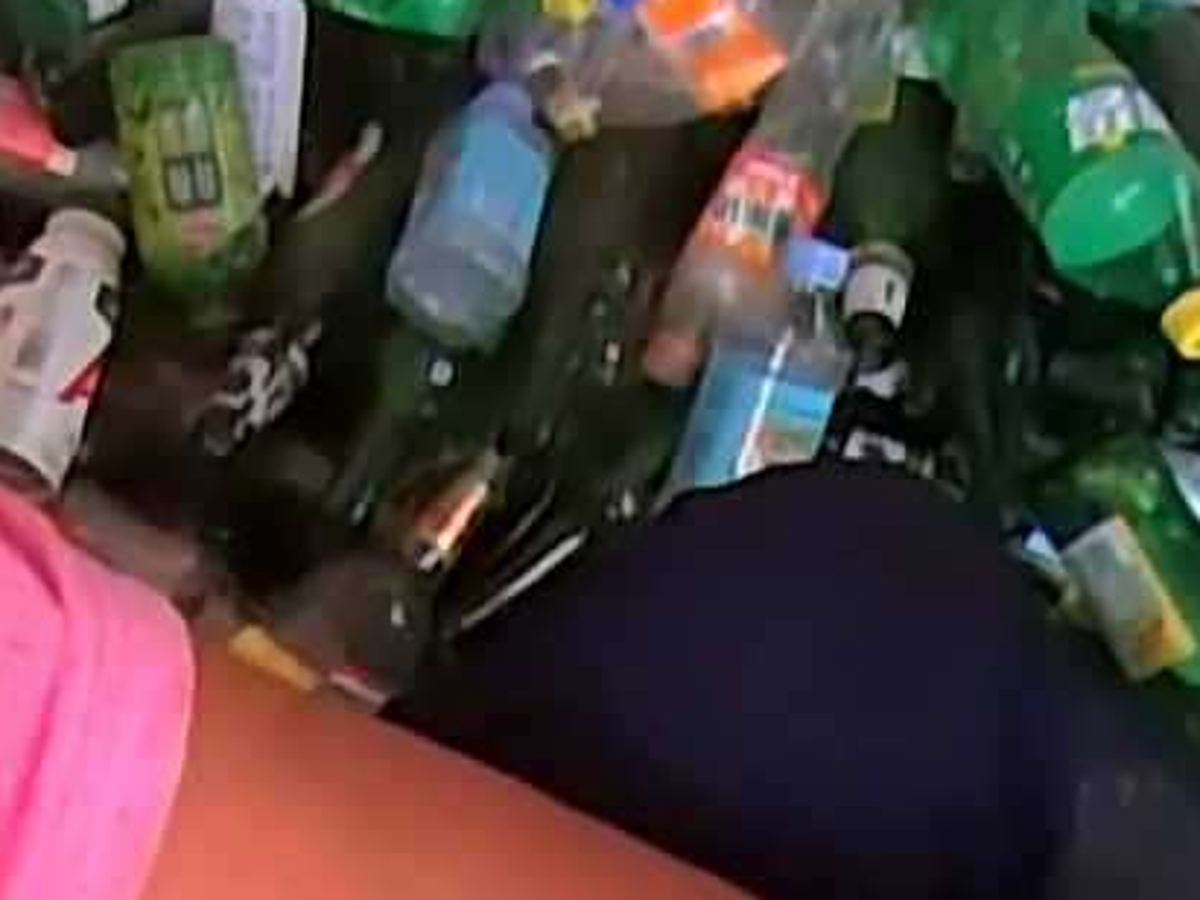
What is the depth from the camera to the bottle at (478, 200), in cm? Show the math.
Opposite edges: (522, 88), (435, 340)
Actual size across the view ≈ 13.3 cm
Apparent size = √((522 - 435)² + (340 - 88)²) = 267 px
Focal length ≈ 2070 px
Depth = focal length · actual size / apparent size = 2070 · 13.3 / 267 = 103.1 cm
